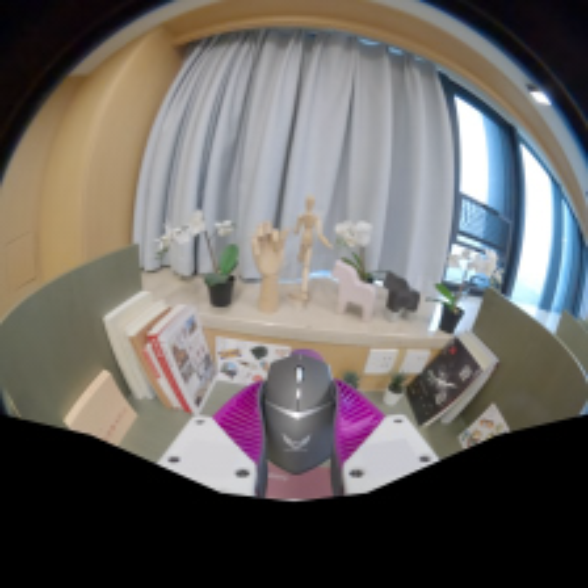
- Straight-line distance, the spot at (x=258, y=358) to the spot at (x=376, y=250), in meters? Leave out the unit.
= 0.599
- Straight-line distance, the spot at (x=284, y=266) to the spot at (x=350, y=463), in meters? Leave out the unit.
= 0.850
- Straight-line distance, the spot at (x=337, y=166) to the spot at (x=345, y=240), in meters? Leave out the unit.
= 0.391
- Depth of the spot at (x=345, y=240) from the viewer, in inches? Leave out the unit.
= 26.2
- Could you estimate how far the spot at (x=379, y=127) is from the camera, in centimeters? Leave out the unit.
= 71.2
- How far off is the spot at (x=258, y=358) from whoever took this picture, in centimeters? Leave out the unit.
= 63.0
